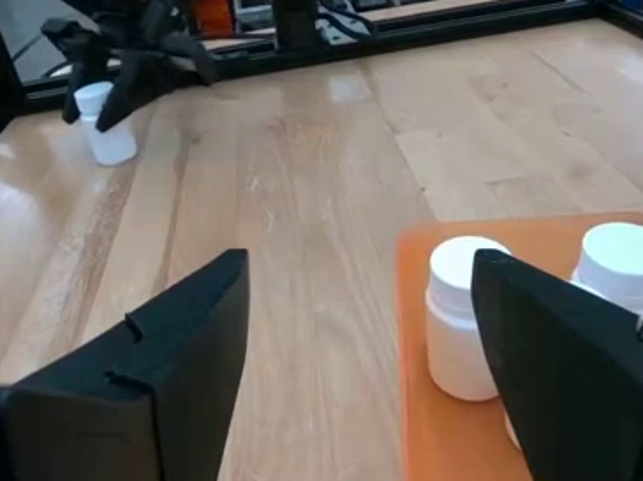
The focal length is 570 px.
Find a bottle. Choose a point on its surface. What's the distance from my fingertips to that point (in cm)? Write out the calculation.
Where the fingertips would meet: pixel (358, 271), depth ≈ 10.9 cm
Bottle: pixel (455, 355), depth ≈ 25.0 cm
Ahead = object depth − fingertip depth = 25.0 − 10.9 = 14.1 cm
Right of the fingertips ≈ 5.7 cm
Down from the fingertips ≈ 6.1 cm
Straight-line distance = √(ahead² + right² + down²) = √(14.1² + 5.7² + 6.1²) = 16.4 cm
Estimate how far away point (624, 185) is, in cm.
39.3
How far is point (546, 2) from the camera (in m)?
0.708
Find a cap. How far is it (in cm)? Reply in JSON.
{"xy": [451, 258], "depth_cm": 25.0}
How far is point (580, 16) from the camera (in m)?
0.684
